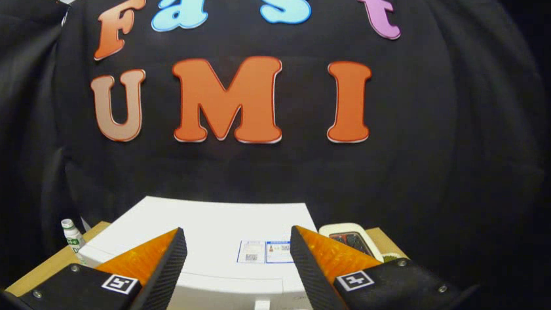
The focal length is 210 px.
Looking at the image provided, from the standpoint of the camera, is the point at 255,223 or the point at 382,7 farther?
the point at 382,7

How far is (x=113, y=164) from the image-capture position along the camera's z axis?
68.2 cm

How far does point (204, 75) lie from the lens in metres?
0.61

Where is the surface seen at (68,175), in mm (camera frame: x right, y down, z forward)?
(-956, 135, 655)

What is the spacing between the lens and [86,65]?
569 mm

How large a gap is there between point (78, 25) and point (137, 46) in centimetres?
45.6

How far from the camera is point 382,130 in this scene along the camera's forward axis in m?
0.68

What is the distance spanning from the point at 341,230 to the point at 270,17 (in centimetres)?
75.8

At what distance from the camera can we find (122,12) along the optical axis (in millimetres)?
521

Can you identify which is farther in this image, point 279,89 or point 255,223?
point 279,89

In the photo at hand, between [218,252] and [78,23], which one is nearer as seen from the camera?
[218,252]

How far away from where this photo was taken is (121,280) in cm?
6.0

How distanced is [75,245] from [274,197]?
656 millimetres

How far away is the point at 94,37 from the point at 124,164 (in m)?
0.68

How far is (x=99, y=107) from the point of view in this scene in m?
0.62

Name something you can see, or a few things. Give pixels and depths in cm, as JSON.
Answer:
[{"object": "small white bottle", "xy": [73, 236], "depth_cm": 33.2}, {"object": "pale tray", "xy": [348, 239], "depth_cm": 45.5}, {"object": "label", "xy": [258, 251], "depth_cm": 30.2}, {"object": "white microwave", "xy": [203, 252], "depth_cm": 28.6}]

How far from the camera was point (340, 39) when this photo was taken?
0.60 metres

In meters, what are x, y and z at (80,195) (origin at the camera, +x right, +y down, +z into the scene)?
(-0.916, 0.253, 0.702)
